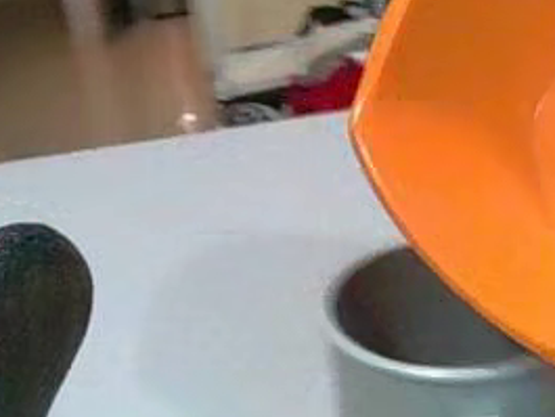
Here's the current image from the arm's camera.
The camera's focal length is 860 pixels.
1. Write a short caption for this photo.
Tilted dish over a container on a table
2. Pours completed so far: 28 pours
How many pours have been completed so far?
28 pours
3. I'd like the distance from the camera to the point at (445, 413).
about 24.9 cm
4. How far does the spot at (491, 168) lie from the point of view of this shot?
about 26.0 cm
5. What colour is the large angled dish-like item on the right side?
Orange
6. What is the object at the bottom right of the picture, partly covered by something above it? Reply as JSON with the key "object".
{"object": "round metal container with a rolled rim"}
